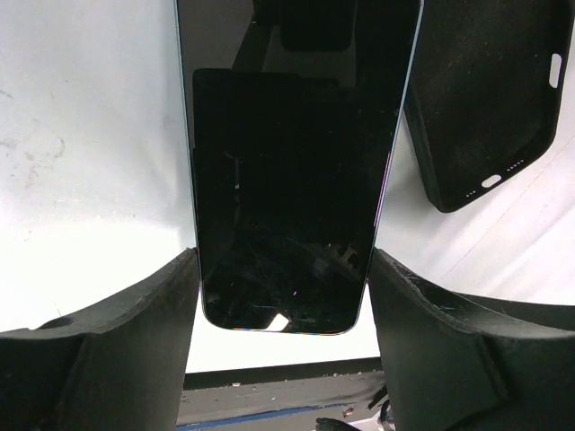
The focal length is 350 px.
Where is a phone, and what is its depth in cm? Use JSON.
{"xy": [294, 83], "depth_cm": 10.1}
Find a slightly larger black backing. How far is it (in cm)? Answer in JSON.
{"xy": [483, 99], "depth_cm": 16.9}
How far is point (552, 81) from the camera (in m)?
0.175
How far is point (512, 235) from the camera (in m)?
0.277
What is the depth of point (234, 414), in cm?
30.8
